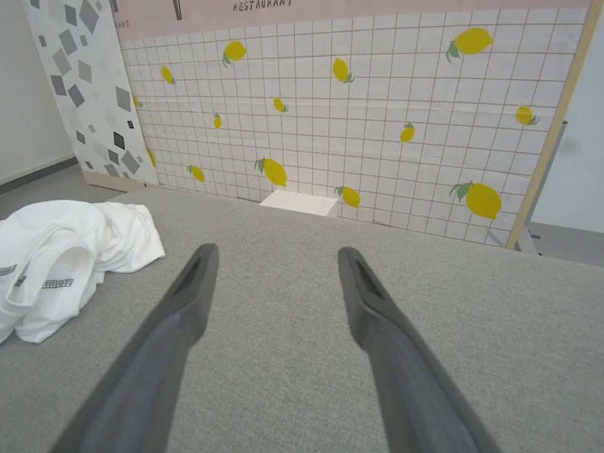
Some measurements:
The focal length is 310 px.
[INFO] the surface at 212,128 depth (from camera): 103 cm
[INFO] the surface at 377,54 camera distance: 75 cm
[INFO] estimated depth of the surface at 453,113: 76 cm
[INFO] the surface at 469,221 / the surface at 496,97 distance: 31 cm
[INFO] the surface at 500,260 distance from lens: 36 cm
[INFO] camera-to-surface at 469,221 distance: 87 cm
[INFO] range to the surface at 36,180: 161 cm
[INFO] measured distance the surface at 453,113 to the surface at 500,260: 52 cm
